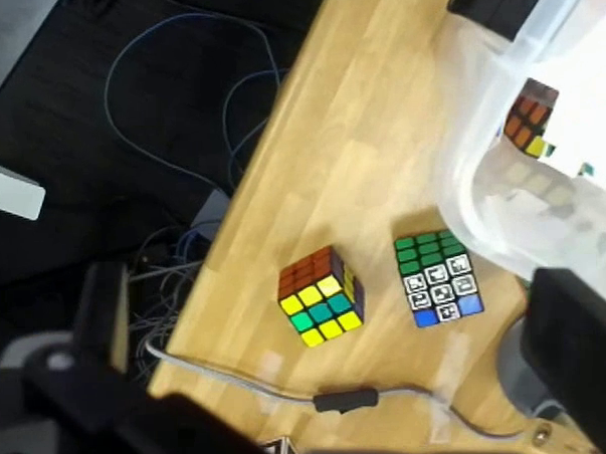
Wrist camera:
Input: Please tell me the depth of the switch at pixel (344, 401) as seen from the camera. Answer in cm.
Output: around 71.7 cm
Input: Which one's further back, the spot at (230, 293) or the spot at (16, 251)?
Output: the spot at (16, 251)
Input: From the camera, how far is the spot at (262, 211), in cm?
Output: around 66.2 cm
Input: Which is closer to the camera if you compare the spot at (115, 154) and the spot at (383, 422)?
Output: the spot at (383, 422)
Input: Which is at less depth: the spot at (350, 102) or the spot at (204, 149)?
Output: the spot at (350, 102)
